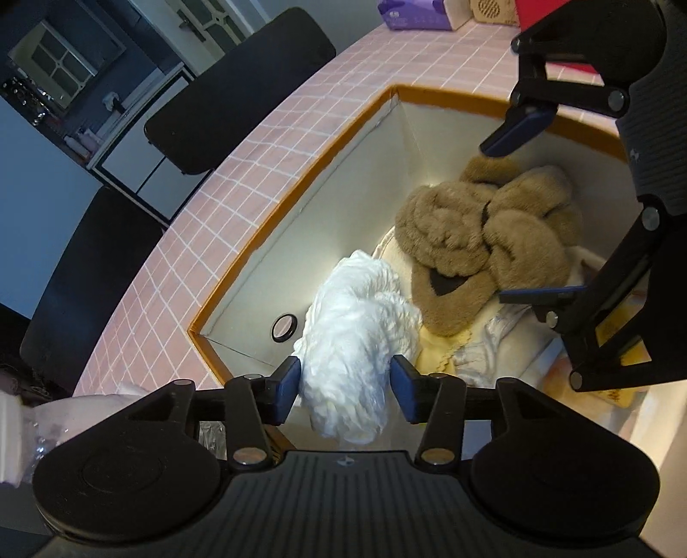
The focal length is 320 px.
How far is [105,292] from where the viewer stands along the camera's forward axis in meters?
0.472

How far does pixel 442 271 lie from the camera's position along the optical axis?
0.673 ft

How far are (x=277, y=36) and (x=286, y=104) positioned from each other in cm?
19.1

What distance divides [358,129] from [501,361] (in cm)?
17.9

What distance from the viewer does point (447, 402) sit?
85 mm

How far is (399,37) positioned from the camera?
46.6cm

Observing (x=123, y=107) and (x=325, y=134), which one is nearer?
(x=325, y=134)

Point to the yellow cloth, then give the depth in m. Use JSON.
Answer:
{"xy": [434, 348], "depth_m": 0.199}

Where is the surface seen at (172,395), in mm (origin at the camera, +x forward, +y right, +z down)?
(84, -53, 33)

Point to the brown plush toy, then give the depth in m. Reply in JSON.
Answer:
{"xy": [485, 245], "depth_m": 0.180}

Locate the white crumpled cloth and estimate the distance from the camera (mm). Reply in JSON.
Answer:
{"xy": [357, 344], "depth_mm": 136}

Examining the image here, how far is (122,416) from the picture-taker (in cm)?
6.5

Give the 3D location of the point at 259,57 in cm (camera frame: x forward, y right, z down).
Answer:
(49.9, -16.8, -45.1)

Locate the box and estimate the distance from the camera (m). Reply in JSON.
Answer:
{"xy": [301, 185], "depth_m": 0.183}

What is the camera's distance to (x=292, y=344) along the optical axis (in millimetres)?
240

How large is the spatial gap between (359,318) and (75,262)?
1.889 feet

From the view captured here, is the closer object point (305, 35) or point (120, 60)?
point (305, 35)

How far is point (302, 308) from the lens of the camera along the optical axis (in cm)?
23.3

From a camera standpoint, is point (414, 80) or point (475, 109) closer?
point (475, 109)

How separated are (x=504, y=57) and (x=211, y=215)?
1.598 feet

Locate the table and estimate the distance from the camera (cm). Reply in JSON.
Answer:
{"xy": [275, 142], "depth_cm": 43.9}

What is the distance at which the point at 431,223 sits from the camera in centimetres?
19.7
